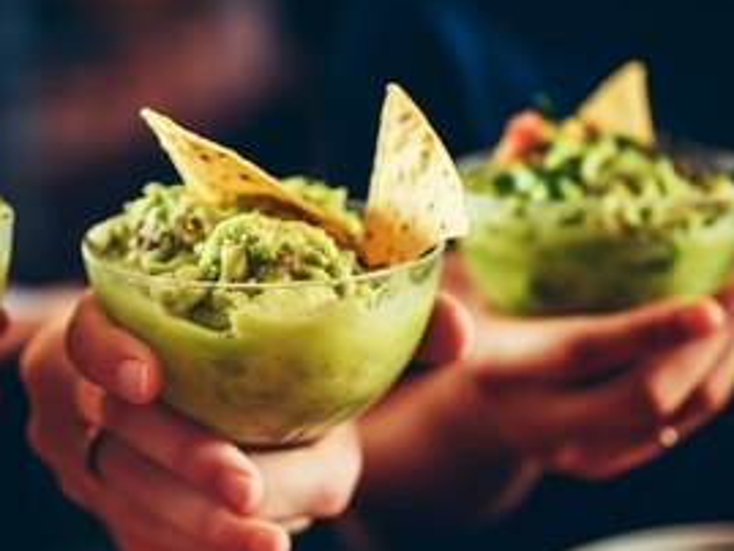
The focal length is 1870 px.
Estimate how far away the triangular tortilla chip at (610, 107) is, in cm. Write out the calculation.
Endpoints: (638, 60), (638, 142)
Actual size: about 3.2 cm
Size in pixels = 142 - 60 = 82 px
Depth = focal length * actual size / size in pixels = 1870 * 3.2 / 82 = 73.0 cm
